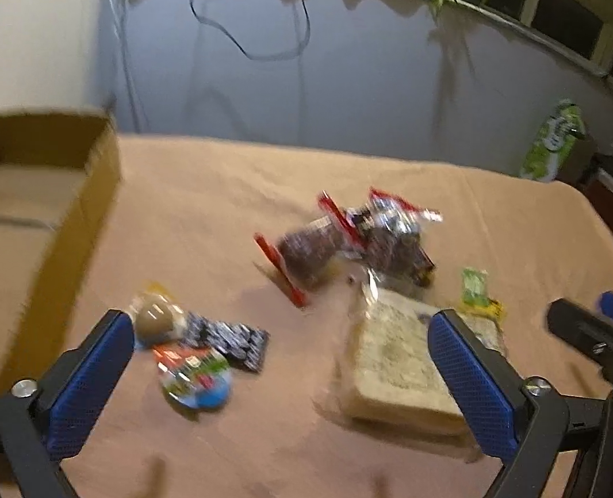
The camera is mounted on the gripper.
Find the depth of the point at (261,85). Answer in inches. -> 27.5 inches
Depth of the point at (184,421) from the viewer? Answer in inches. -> 6.7 inches
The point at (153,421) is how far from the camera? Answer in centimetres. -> 16.6 centimetres
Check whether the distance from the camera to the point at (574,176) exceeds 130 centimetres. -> nope
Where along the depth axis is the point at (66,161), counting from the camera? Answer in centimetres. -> 27.0 centimetres
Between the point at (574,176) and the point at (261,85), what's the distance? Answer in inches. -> 36.5 inches
